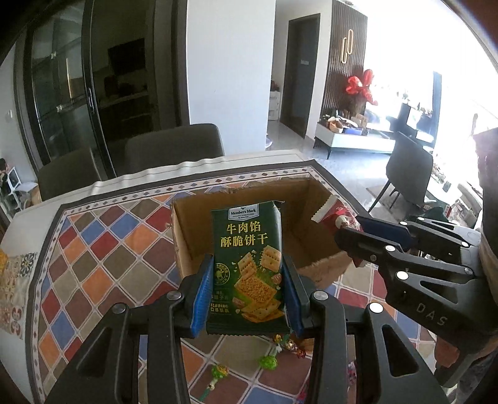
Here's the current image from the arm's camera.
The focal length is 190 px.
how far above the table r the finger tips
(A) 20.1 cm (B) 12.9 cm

A

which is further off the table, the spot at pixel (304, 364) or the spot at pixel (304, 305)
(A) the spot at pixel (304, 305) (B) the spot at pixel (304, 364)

A

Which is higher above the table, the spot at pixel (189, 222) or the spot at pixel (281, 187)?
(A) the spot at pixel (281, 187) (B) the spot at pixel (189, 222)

A

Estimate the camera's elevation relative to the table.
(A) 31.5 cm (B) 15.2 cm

A

